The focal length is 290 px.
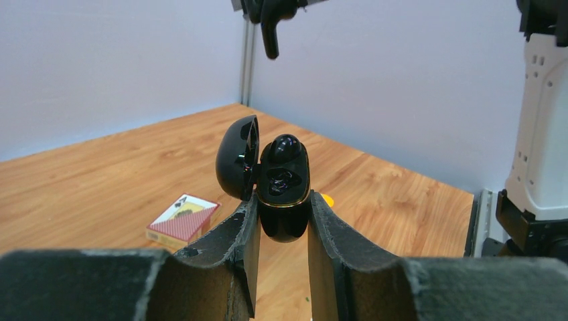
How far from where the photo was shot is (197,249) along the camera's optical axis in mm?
77

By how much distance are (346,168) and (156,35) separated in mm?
525

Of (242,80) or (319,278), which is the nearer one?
(319,278)

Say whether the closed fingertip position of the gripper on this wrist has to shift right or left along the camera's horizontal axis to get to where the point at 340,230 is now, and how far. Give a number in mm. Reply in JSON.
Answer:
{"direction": "right", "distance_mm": 18}

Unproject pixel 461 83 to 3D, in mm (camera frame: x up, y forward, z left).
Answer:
(170, 614, -367)

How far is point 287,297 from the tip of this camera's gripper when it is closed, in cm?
24.4

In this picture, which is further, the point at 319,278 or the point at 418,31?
the point at 418,31

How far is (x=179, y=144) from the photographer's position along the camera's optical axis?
2.083 ft

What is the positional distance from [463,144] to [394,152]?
6.12 inches

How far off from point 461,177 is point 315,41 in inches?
19.67

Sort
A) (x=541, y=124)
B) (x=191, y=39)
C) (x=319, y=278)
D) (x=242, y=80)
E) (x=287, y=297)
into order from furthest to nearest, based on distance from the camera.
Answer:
1. (x=242, y=80)
2. (x=191, y=39)
3. (x=287, y=297)
4. (x=541, y=124)
5. (x=319, y=278)

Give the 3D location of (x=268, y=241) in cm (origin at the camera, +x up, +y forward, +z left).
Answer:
(-11.4, 42.1, 2.9)

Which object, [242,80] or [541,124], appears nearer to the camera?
[541,124]

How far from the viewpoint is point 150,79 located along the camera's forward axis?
0.678m

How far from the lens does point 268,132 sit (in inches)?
30.04

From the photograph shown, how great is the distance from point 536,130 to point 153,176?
549mm

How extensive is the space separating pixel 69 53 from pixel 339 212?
24.99 inches

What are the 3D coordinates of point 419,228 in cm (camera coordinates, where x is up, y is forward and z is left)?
(-11.3, 50.1, -22.6)

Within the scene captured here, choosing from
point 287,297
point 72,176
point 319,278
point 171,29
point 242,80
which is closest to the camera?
point 319,278

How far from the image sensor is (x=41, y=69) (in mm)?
507

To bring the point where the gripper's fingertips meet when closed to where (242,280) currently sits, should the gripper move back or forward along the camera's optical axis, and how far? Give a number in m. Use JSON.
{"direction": "back", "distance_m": 0.069}

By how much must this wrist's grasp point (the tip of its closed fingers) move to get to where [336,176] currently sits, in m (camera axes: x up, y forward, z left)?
(-0.010, 0.467, -0.102)

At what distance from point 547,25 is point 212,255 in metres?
0.357

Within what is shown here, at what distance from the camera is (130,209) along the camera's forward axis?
43.7cm

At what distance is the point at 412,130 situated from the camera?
0.701 meters

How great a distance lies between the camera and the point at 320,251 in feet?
0.285

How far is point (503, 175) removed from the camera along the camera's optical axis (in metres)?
0.627
